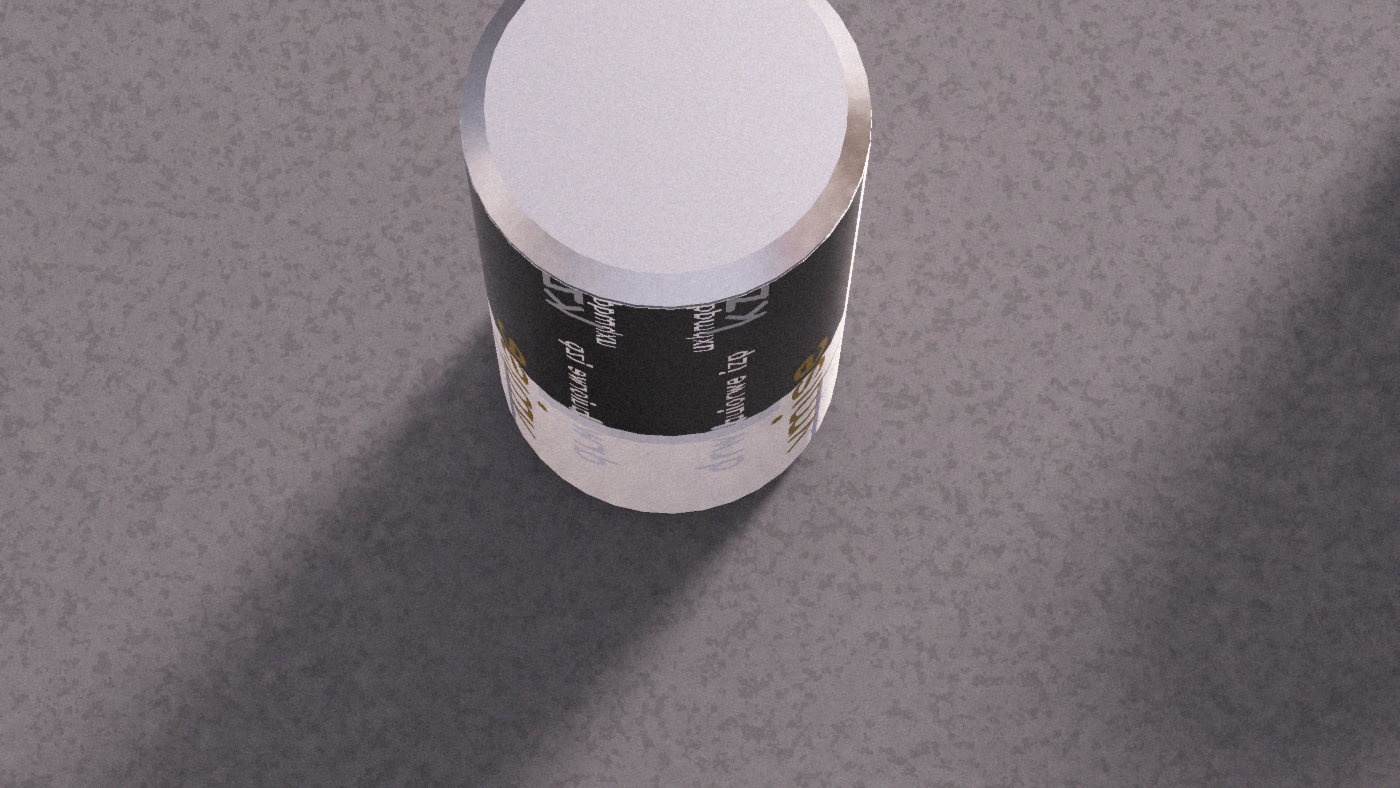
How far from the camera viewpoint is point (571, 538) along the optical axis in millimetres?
593

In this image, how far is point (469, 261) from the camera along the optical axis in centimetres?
61.1

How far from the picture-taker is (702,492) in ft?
1.90

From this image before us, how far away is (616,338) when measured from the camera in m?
0.50

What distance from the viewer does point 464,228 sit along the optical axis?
614 millimetres

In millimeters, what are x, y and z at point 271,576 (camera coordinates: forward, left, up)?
(590, 82, -35)

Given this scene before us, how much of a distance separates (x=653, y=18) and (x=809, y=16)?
0.082 ft

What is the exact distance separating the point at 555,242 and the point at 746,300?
0.104 ft

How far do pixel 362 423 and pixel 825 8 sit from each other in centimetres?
15.0

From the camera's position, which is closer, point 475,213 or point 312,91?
point 475,213

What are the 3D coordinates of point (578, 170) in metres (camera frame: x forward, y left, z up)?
(0.486, 0.019, 0.035)

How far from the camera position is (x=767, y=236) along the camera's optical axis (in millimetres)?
482

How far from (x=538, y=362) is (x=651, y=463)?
0.123 ft

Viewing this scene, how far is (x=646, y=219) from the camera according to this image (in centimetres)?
48.3

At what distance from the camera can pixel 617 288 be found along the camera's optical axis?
482 millimetres

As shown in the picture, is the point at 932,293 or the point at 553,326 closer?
the point at 553,326

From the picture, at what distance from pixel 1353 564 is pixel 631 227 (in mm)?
185

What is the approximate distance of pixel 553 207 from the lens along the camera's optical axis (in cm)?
48.4

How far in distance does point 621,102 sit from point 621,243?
0.02m

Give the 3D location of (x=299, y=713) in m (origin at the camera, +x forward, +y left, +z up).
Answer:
(0.582, 0.076, -0.060)
